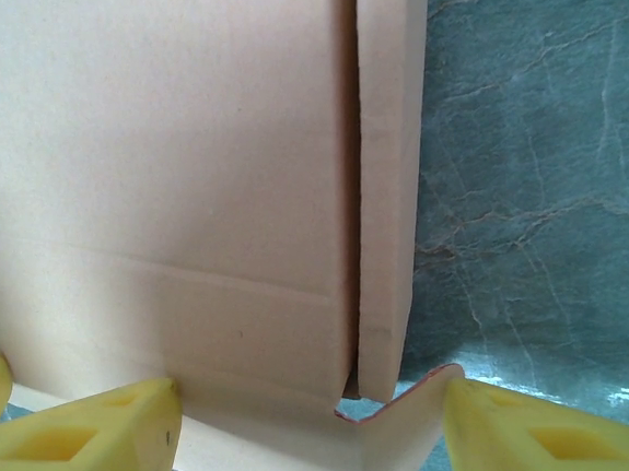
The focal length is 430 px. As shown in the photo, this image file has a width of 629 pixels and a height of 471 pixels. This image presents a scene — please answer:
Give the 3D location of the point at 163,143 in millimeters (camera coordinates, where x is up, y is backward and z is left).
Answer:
(16, -75, 27)

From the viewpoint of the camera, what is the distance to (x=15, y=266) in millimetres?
104

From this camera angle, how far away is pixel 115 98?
0.249ft

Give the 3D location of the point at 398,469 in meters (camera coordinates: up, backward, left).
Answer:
(-0.052, -0.094, -0.019)

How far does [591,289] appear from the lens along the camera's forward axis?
0.323 feet

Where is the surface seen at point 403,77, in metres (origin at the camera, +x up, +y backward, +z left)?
(0.023, -0.063, -0.013)

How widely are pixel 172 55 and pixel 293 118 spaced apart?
0.91 inches

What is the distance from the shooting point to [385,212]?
7.0cm

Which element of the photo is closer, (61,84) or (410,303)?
(61,84)

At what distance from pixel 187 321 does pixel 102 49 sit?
0.053m

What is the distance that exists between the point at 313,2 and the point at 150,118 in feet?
0.114

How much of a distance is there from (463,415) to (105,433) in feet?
0.209

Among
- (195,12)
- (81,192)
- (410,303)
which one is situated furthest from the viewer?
(410,303)

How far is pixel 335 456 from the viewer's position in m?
0.085

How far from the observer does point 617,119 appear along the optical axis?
9.0 centimetres

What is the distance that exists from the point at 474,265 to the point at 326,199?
0.184ft

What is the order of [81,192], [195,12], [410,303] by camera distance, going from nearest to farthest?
[195,12], [81,192], [410,303]

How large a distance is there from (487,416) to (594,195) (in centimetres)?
5.6

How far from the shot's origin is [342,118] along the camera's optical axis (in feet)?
0.209

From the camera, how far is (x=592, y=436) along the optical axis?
0.068 m

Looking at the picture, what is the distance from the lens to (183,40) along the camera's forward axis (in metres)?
0.067

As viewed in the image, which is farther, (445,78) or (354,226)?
(445,78)

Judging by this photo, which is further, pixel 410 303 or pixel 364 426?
pixel 410 303
